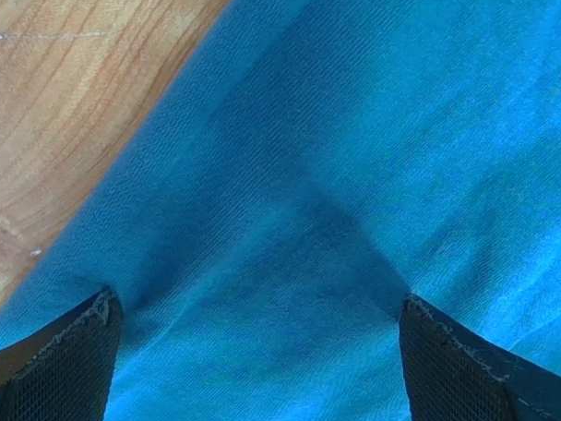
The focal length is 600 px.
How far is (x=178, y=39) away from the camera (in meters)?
0.113

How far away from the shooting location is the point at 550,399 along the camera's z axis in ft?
0.274

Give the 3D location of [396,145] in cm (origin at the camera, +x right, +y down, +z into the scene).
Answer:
(2.5, -1.4, 12.9)

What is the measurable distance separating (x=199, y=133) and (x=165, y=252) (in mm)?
32

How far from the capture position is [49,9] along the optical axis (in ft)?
0.348

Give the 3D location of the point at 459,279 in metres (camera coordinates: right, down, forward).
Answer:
(0.046, 0.018, 0.154)

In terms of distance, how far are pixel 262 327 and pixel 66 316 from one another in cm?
5.3

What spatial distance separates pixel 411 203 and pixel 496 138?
2.3 centimetres

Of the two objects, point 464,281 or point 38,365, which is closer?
point 38,365

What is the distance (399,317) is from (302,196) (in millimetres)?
40

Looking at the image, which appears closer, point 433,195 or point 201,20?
point 201,20

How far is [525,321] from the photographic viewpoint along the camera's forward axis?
0.167 metres

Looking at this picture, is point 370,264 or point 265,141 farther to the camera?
point 370,264

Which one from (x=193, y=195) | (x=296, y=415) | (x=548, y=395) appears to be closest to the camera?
(x=548, y=395)

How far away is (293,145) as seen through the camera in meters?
0.126

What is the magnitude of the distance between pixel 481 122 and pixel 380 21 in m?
0.033

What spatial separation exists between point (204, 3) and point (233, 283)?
0.218 ft

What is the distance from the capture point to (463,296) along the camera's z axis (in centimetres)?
15.8

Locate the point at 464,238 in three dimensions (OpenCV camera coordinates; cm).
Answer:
(4.5, 0.7, 14.7)

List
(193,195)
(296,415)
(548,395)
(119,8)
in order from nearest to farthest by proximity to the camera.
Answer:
1. (548,395)
2. (119,8)
3. (193,195)
4. (296,415)

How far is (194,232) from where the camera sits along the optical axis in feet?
0.444

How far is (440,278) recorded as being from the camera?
15.4cm

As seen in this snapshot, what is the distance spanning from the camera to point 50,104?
4.60 inches
